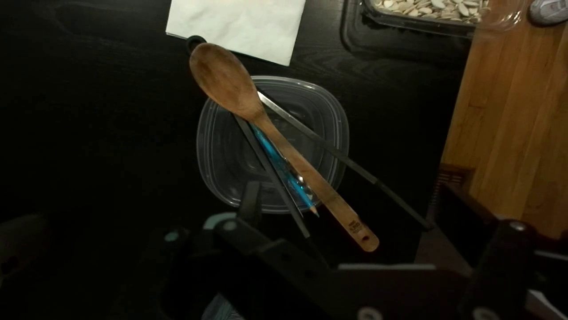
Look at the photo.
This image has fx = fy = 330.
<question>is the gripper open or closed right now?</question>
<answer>It looks open, with dark parts spread apart at the bottom of the frame, but the fingertips are hard to make out.</answer>
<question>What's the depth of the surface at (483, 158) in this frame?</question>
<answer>Approximately 1.196 metres.</answer>
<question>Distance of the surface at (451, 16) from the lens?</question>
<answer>0.393 metres, roughly.</answer>
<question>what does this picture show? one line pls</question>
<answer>A wrist camera view of a wooden spoon and other thin items resting across a clear plastic tub on a dark table.</answer>
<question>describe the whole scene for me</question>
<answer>A clear plastic container sits on a dark table with a wooden spoon, some thin dark and metallic utensils and something blue lying in or across it. A white napkin or paper is above it, and a clear container of pale flakes or slices is near the top right. Dark gripper hardware fills the bottom of the view, and a wood floor shows on the right.</answer>
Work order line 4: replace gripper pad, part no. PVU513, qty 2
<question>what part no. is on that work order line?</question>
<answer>The part number is PVU513.</answer>
